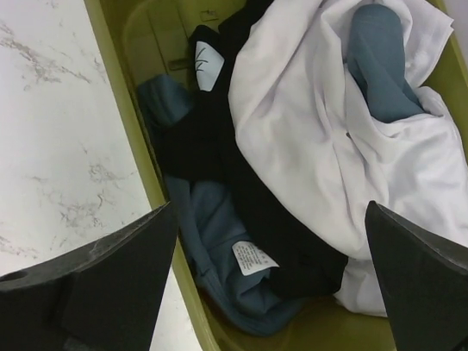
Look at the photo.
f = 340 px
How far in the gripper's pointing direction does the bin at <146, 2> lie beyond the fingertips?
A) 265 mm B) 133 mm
A) 265 mm
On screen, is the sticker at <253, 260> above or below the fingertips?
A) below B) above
A) below
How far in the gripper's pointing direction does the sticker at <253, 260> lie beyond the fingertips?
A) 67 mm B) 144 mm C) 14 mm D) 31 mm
D) 31 mm
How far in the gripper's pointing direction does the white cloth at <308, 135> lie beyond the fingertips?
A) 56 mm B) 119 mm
B) 119 mm
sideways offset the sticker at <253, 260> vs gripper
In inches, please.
left 0.5 in
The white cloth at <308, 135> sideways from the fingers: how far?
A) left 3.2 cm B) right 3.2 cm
B) right 3.2 cm
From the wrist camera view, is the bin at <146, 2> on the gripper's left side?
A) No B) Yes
B) Yes
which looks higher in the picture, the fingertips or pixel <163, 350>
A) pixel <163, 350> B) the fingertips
B) the fingertips
